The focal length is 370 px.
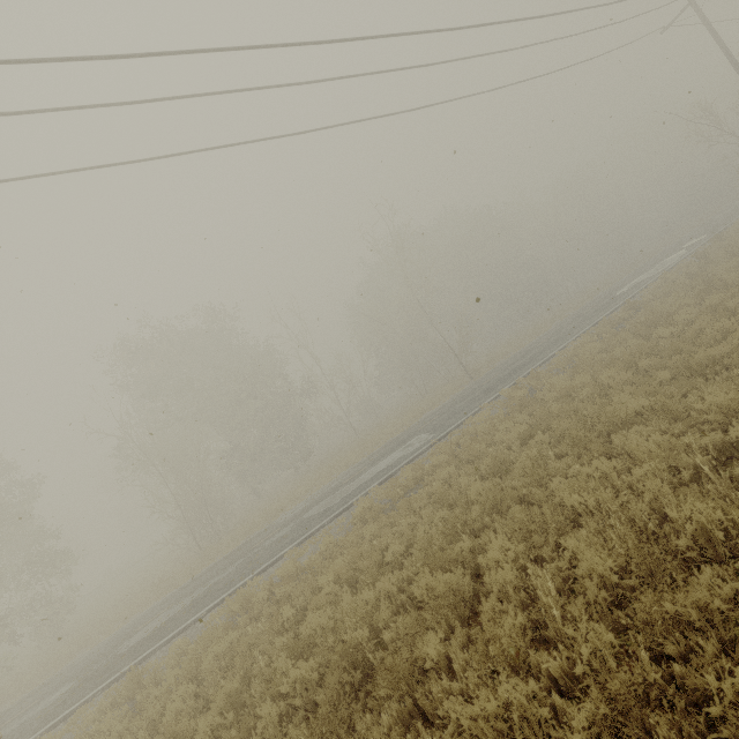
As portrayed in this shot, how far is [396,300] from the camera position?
33.5 meters

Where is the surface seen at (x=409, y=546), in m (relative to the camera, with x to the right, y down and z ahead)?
(0.94, 4.17, 8.70)

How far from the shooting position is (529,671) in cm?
438

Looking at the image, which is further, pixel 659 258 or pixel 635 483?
pixel 659 258

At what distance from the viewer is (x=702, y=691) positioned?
293 cm

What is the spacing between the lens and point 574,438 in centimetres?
820

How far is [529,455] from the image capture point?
859 cm

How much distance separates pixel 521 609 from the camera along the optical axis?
16.7 feet

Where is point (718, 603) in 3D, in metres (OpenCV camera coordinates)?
(3.12, 2.09, 3.30)

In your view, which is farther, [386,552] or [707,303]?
[707,303]

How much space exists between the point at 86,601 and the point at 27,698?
1154 inches

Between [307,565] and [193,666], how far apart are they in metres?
3.49

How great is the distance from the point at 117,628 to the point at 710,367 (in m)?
25.7

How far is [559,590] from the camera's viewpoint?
4.96 meters

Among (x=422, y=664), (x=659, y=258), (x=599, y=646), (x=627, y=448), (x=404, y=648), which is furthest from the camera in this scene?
(x=659, y=258)

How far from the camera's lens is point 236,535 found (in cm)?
2245

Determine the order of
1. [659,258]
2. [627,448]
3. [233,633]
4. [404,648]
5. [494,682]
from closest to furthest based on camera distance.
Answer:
1. [494,682]
2. [404,648]
3. [627,448]
4. [233,633]
5. [659,258]

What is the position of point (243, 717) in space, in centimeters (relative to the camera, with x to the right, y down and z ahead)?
(-205, 565, 600)

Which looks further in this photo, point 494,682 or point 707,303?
point 707,303
